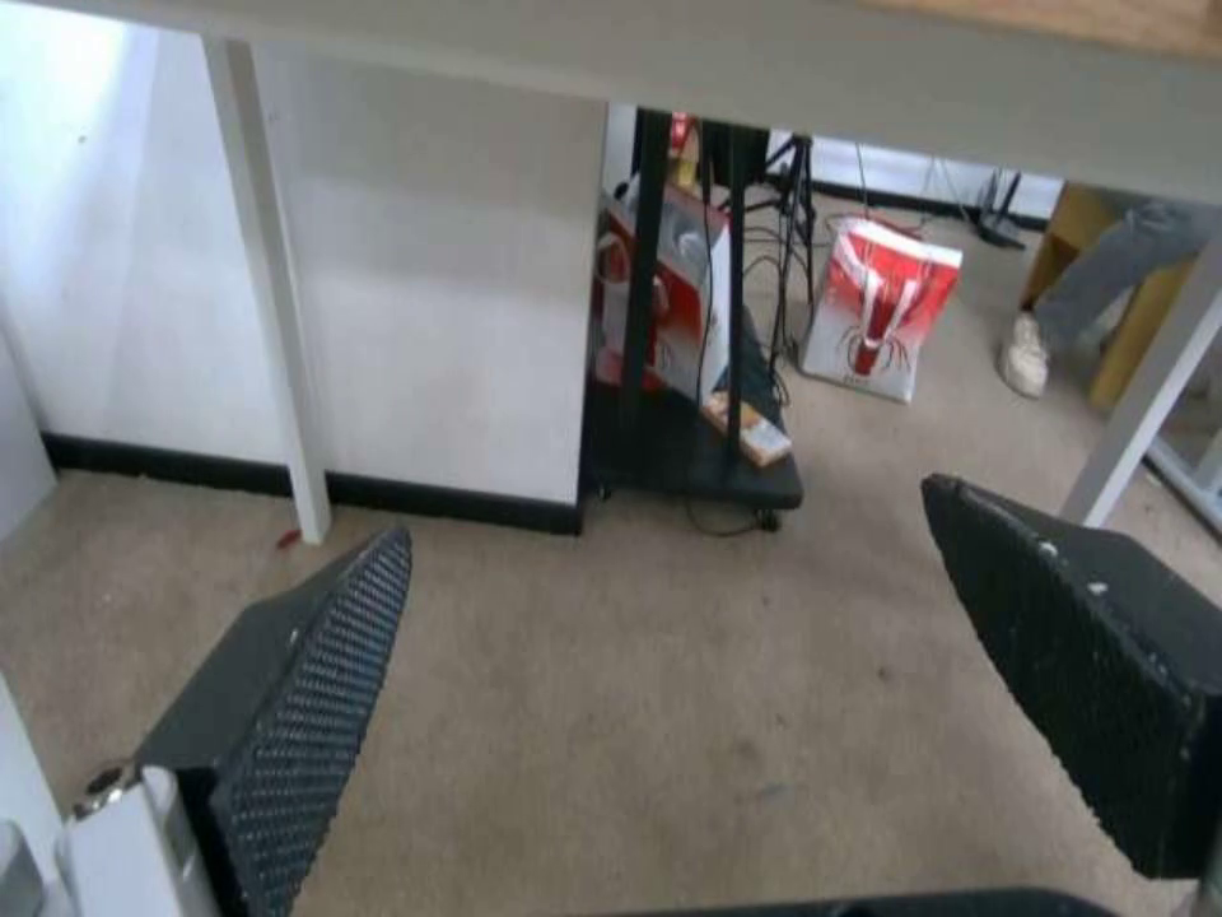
Query: Would a 0.5 m slot accommodate the bag at (889,282) widthwise? (yes/no)
Result: yes
Query: please estimate depth for the bag at (889,282)
Result: The bag at (889,282) sits about 1.45 m away.
